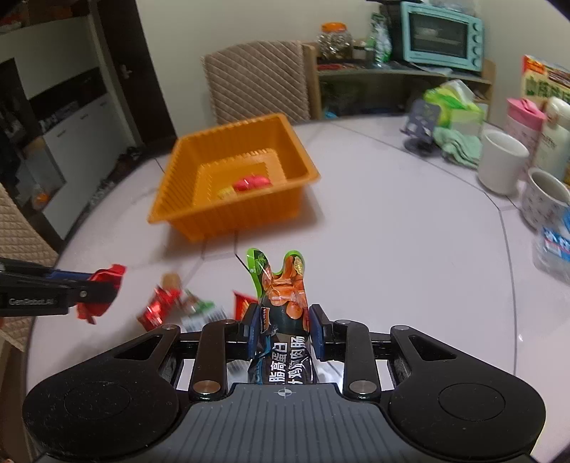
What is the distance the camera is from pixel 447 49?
2.604 feet

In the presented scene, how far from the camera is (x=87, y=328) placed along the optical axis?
0.28 metres

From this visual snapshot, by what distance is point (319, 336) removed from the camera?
0.10m

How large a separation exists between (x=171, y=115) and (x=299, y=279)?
1.50 metres

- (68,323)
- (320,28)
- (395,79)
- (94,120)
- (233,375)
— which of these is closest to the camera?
(233,375)

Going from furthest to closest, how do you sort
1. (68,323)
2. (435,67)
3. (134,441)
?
(435,67) → (68,323) → (134,441)

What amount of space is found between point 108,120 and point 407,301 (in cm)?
316.4

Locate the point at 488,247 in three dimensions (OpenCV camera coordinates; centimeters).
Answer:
(26.5, 0.1, 27.3)

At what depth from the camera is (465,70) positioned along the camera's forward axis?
2.821 feet

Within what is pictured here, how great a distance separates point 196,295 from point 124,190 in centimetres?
39.3

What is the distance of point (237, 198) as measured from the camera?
29.7 centimetres

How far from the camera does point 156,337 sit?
8.2 cm

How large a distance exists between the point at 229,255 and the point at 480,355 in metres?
0.31

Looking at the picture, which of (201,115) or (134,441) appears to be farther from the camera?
(201,115)

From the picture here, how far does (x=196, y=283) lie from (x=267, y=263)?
182 millimetres

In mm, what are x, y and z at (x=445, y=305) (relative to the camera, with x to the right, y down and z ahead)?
(167, 61, 237)

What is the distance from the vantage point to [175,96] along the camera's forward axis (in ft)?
3.92

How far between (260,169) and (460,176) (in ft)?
1.17

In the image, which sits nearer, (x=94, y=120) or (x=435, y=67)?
(x=435, y=67)

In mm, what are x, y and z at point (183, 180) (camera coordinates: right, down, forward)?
(-172, -113, 421)

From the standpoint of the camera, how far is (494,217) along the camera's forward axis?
304mm

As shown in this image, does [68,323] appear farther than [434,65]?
No

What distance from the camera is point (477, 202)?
33.0 centimetres
